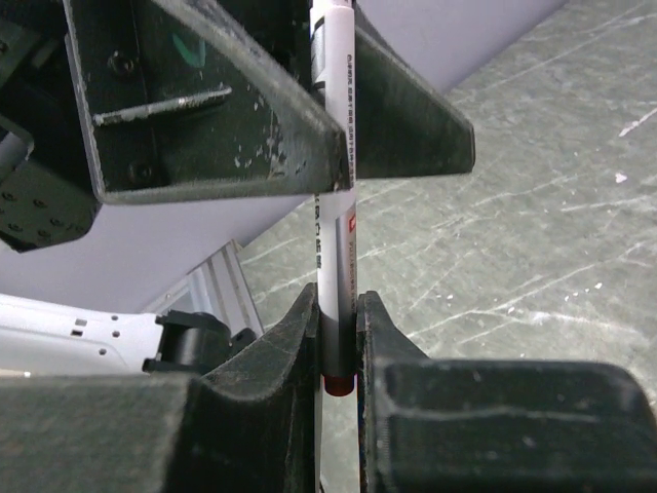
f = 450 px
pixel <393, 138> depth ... 0.14 metres.
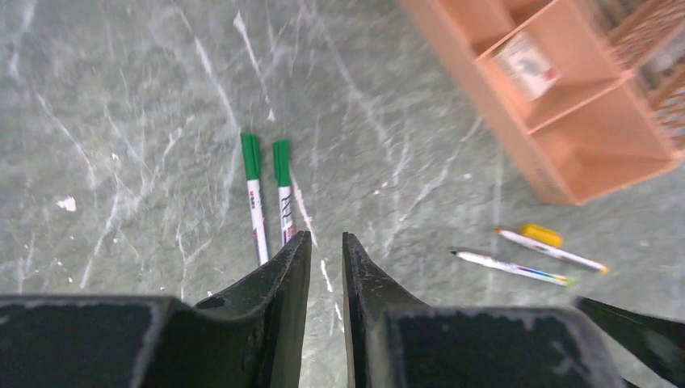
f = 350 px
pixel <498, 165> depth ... 0.35 metres.
